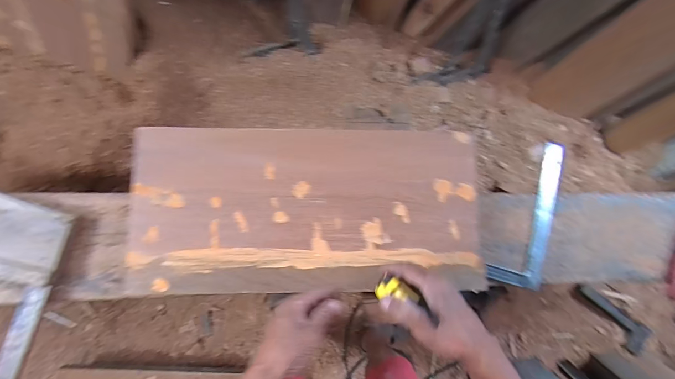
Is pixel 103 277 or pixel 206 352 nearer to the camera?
pixel 103 277

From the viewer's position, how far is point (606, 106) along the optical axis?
96.2cm

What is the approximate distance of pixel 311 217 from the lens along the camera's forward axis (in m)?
0.563

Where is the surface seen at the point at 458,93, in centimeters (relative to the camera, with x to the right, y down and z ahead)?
(35.1, -27.8, 96.2)

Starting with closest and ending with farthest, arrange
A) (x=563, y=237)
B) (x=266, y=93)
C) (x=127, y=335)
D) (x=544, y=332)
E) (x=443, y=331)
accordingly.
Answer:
(x=443, y=331)
(x=563, y=237)
(x=266, y=93)
(x=127, y=335)
(x=544, y=332)

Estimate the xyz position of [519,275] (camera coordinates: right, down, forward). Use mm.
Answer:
(347, 165, 632)

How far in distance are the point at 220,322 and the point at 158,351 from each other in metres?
0.220

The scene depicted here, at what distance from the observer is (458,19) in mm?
830

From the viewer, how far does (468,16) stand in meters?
0.816

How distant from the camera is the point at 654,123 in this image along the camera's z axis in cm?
101.5

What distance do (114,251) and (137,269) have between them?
0.202ft

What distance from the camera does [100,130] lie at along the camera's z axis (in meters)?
0.678

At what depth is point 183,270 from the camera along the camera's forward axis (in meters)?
0.537

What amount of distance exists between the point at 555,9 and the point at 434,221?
0.627 meters

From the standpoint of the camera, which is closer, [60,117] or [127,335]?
[60,117]

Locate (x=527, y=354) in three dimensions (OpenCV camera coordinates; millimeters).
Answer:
(699, 607, 1222)

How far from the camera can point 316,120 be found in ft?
2.869

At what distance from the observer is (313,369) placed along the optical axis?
45.90 inches

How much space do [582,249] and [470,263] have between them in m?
0.280

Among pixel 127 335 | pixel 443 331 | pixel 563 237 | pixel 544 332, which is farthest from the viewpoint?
pixel 544 332

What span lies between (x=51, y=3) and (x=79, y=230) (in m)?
0.425

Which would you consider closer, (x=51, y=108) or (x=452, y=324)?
(x=452, y=324)

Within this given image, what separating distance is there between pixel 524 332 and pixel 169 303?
4.264 ft
